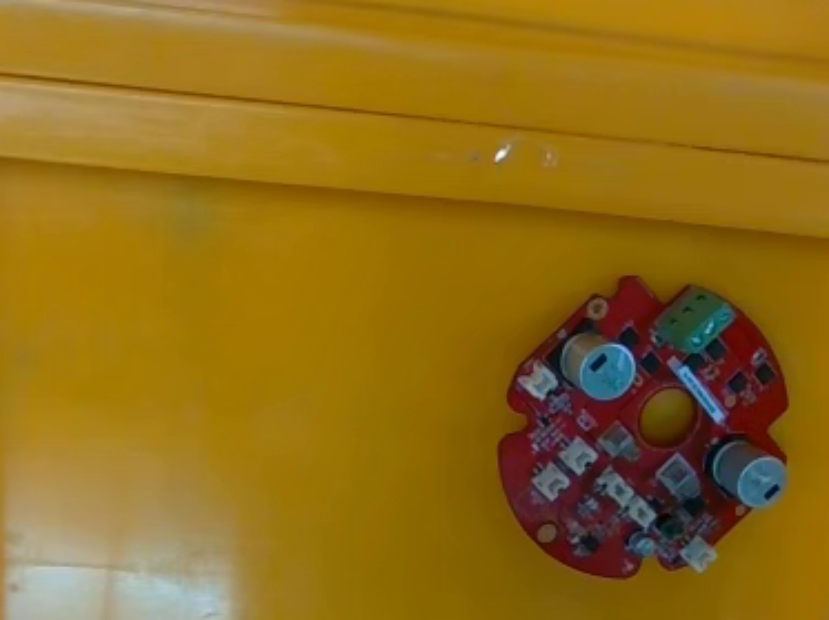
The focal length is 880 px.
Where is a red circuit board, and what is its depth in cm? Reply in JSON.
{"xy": [594, 521], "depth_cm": 26.2}
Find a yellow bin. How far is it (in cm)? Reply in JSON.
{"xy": [221, 150], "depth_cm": 16.9}
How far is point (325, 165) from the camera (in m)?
0.171
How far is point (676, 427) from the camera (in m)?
0.263
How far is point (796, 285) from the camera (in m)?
0.254
